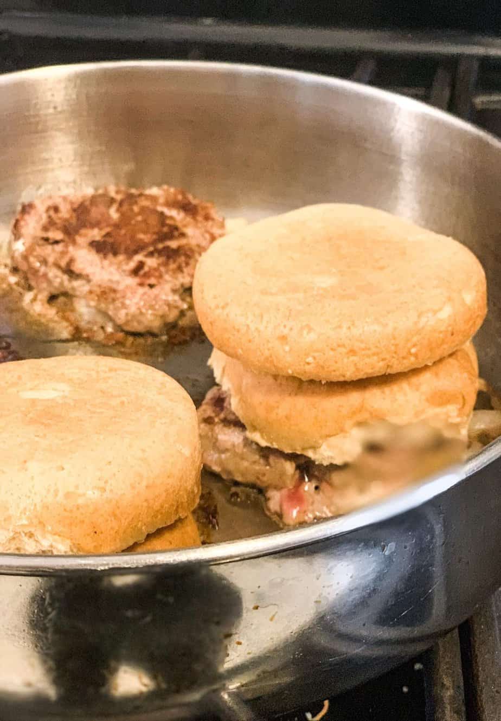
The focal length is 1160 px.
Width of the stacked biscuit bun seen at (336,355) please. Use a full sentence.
The stacked biscuit bun seen at (336,355) measures 9.7cm across.

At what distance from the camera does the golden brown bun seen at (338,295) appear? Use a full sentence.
Along the camera's viewing axis, the golden brown bun seen at (338,295) is 37.4cm out.

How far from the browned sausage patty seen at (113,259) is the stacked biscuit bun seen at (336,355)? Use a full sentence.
The segment joining the stacked biscuit bun seen at (336,355) and the browned sausage patty seen at (113,259) has a length of 14.5cm.

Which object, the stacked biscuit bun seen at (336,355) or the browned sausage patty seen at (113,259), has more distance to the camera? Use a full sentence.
Ranking the stacked biscuit bun seen at (336,355) and the browned sausage patty seen at (113,259) by depth, the farther comes out as the browned sausage patty.

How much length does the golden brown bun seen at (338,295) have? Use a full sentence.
Judging from the image, the golden brown bun seen at (338,295) is about 9.5cm long.

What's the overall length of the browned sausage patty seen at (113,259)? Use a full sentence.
The span of the browned sausage patty seen at (113,259) along its longest direction is 9.0cm.

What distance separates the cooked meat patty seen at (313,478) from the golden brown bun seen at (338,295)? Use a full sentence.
The distance separating the cooked meat patty seen at (313,478) and the golden brown bun seen at (338,295) is roughly 6.6cm.

